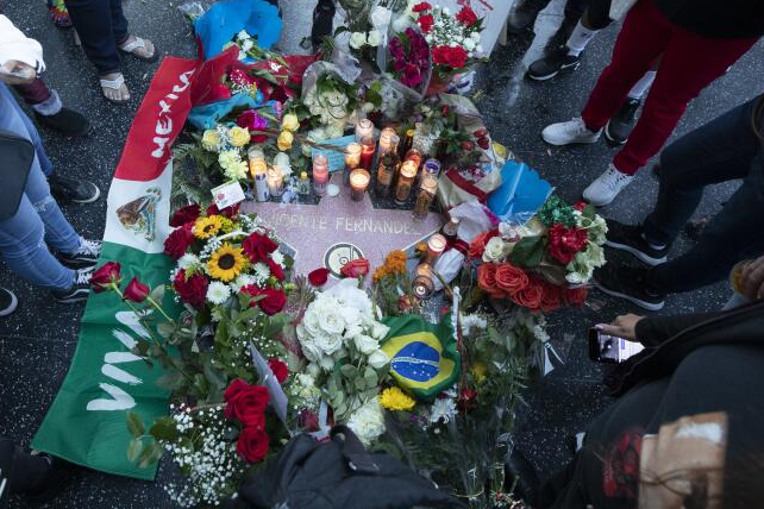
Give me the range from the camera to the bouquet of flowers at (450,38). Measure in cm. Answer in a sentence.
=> The camera sees the bouquet of flowers at (450,38) at a depth of 193.3 centimeters.
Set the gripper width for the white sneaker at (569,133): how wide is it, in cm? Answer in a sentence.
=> A grasp on the white sneaker at (569,133) requires a jaw opening of about 9.4 centimeters.
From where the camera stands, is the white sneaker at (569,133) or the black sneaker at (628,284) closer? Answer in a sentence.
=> Between the white sneaker at (569,133) and the black sneaker at (628,284), the lens is nearest to the black sneaker.
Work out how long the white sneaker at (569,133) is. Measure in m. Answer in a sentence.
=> The real-world length of the white sneaker at (569,133) comes to approximately 0.252 meters.
